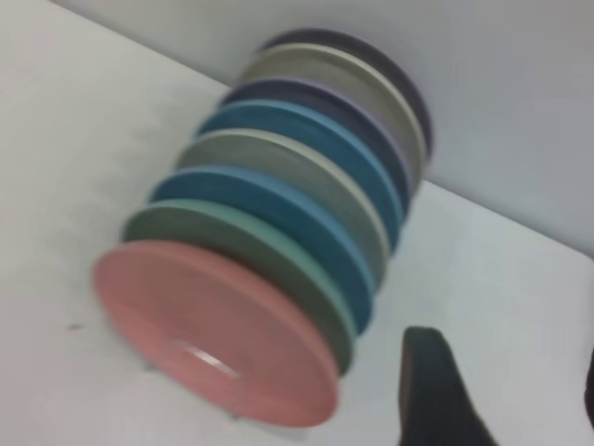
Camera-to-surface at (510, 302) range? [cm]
About 63.3 centimetres from the camera.
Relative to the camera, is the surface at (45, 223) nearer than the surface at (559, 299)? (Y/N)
Y
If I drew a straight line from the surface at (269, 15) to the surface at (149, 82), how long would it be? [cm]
~17.3 centimetres
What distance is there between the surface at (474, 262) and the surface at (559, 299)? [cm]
That's roughly 10.7 centimetres.
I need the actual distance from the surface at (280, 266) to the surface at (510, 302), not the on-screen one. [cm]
About 37.2 centimetres, straight-line.
